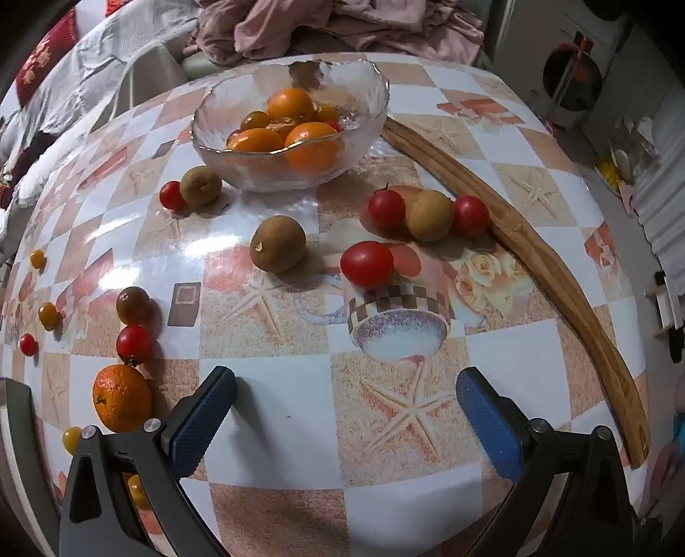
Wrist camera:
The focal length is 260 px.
Relative to the camera, the red tomato at pixel [367, 262] sits at a depth of 0.112m.
Side to side, the width of the red tomato at pixel [367, 262] is about 0.023m.
The real-world width of the round tan-brown fruit at pixel [279, 240] is close to 0.024m.
The orange fruit at pixel [132, 389] lies at a distance from the round tan-brown fruit at pixel [279, 240] of about 0.100m.
